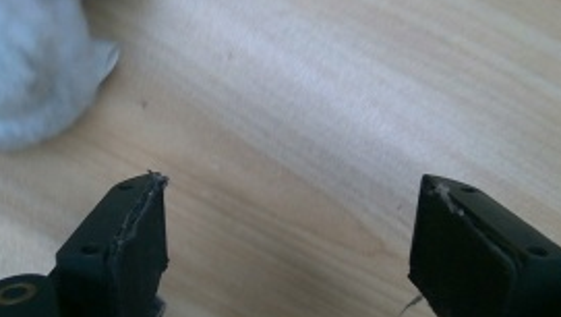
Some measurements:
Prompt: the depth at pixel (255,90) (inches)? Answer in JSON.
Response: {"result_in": 5.3}

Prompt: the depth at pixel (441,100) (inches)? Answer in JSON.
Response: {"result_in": 5.8}

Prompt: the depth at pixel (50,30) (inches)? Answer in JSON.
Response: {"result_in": 3.4}

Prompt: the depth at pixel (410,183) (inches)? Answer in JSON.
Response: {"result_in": 5.6}

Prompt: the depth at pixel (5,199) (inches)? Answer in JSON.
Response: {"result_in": 4.6}

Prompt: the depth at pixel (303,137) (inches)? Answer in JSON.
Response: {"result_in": 5.4}

